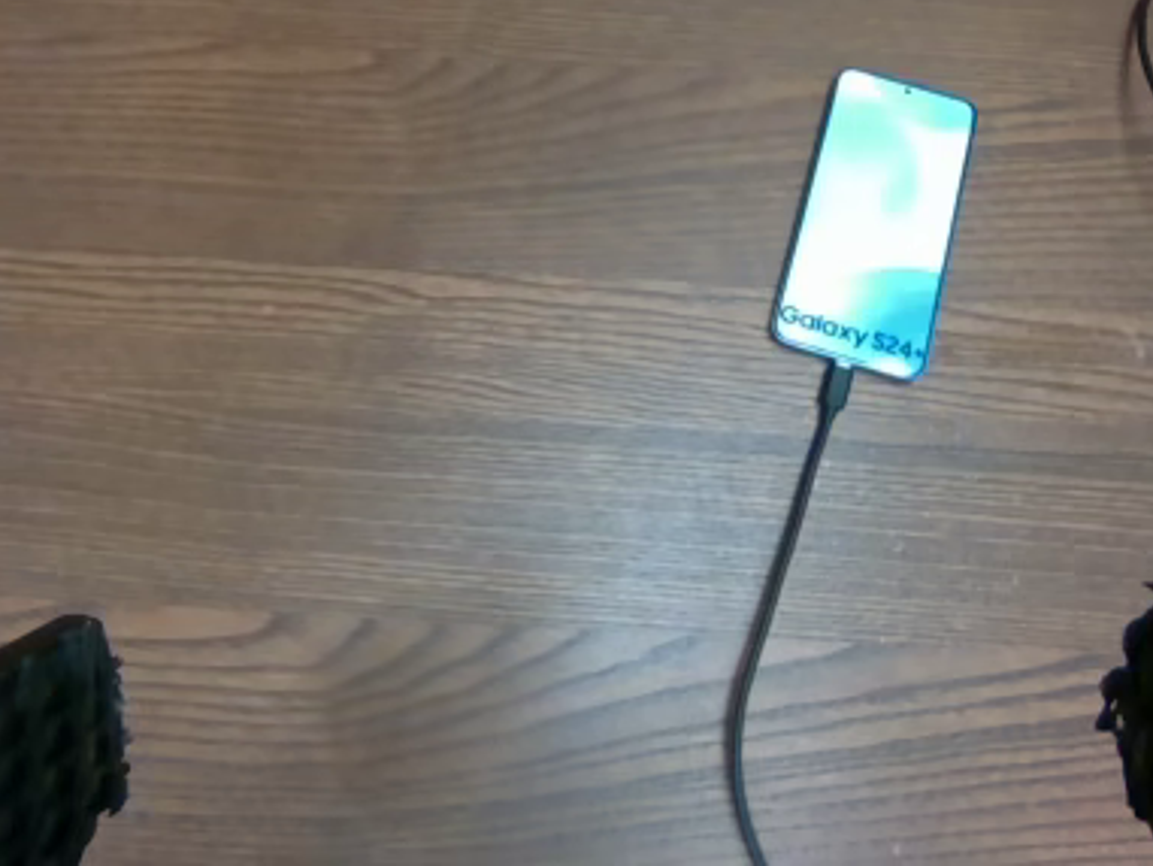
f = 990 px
Input: will need to grip the phone at column 854, row 310, how wide is it
1. 0.030 meters
2. 0.019 meters
3. 0.073 meters
4. 0.047 meters
Output: 3
